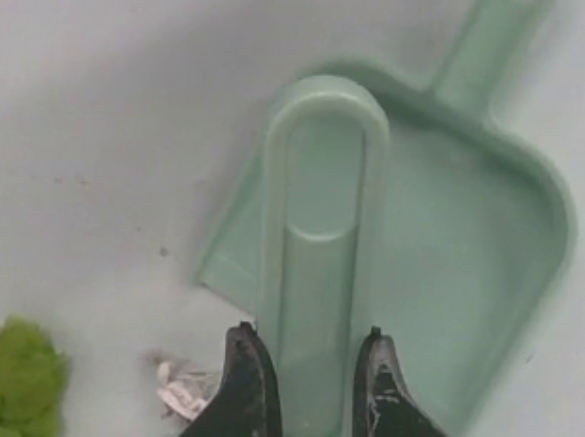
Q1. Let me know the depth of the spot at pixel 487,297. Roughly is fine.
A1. 306mm

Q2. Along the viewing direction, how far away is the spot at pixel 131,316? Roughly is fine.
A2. 364mm

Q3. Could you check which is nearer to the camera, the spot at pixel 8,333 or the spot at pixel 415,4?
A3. the spot at pixel 415,4

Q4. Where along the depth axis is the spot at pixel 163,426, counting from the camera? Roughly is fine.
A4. 356mm

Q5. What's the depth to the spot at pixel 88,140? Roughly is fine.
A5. 377mm

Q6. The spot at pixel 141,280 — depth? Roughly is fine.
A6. 363mm

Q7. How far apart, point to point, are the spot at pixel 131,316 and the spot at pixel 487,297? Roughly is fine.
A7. 171mm

